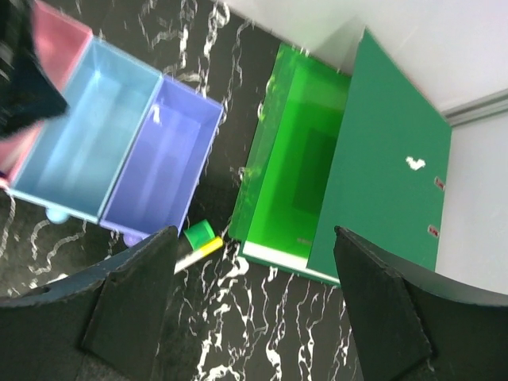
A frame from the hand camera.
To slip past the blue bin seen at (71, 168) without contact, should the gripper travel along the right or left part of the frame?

Right

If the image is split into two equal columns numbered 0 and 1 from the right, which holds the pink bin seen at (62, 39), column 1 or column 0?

Column 1

